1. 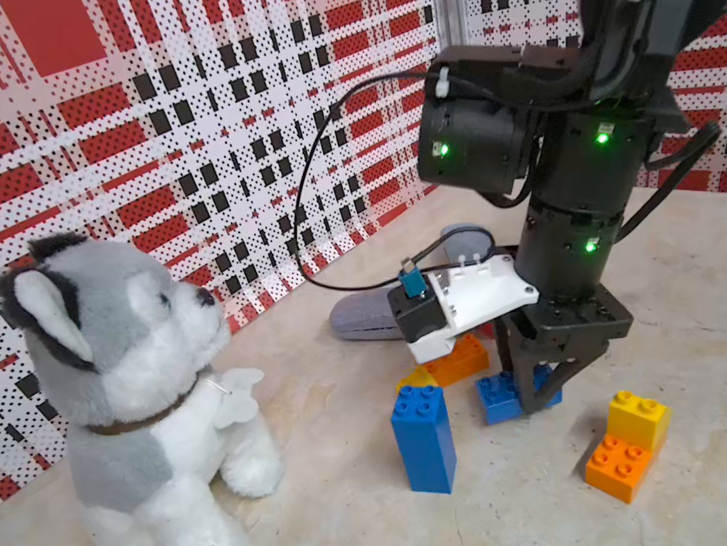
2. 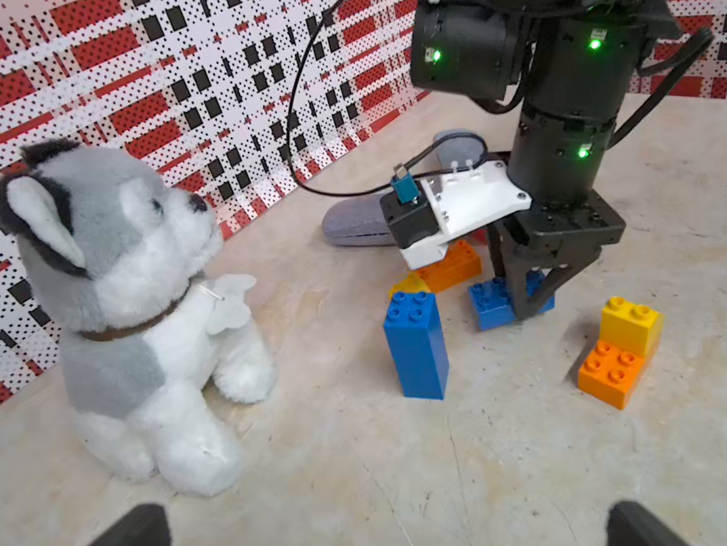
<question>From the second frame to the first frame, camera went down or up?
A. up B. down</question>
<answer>A.</answer>
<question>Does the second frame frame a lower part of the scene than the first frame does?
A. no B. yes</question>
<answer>B.</answer>
